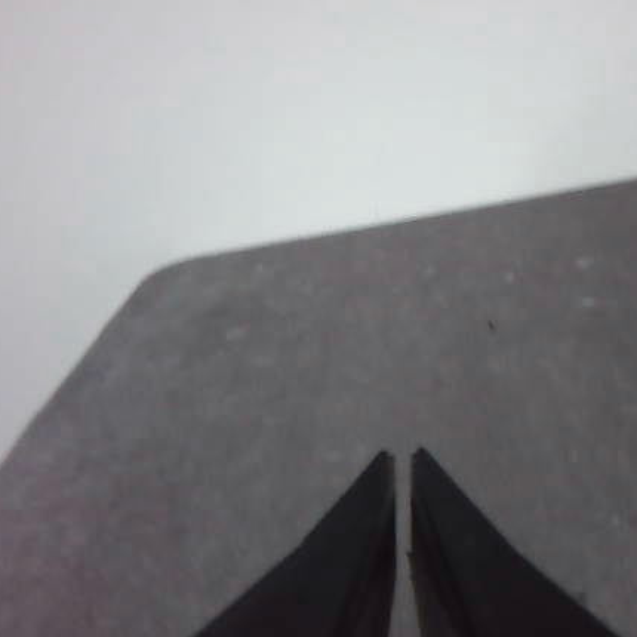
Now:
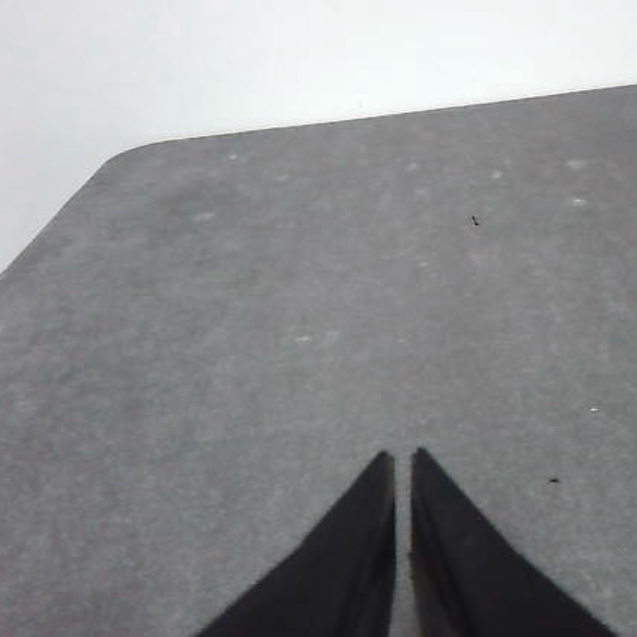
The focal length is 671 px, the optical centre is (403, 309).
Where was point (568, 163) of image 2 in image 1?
[577, 262]
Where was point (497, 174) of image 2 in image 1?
[509, 276]
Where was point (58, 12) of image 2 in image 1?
[97, 149]
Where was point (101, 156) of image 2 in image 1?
[137, 274]
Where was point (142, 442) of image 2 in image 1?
[186, 570]
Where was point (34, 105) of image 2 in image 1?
[75, 232]
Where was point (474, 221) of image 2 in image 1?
[491, 326]
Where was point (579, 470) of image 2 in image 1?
[606, 585]
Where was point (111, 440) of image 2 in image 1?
[157, 569]
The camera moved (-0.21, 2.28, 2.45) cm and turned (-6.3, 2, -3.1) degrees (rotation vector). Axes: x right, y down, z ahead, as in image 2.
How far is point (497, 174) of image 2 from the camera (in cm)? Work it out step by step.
In image 1: (509, 276)
Lens distortion: small
Corrected for the turn = (509, 276) rotated by (6.3, -2, 3.1) degrees = (490, 207)
Parallax in y = 207 - 174 = 33 px
Pixels from centre = 207 - 309 = -102 px
Depth = (focal length * move down - pixels from centre * move ahead) / parallax = (671 * 2.28 - (-102) * 2.45) / 33 = (1529.88 - (-249.9)) / 33 = 1779.78 / 33 = 53.9 cm
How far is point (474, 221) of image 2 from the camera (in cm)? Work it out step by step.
In image 1: (491, 326)
Lens distortion: small
Corrected for the turn = (491, 326) rotated by (6.3, -2, 3.1) degrees = (468, 256)
Parallax in y = 256 - 221 = 35 px
Pixels from centre = 256 - 309 = -53 px
Depth = (focal length * move down - pixels from centre * move ahead) / parallax = (671 * 2.28 - (-53) * 2.45) / 35 = (1529.88 - (-129.85)) / 35 = 1659.73 / 35 = 47.4 cm
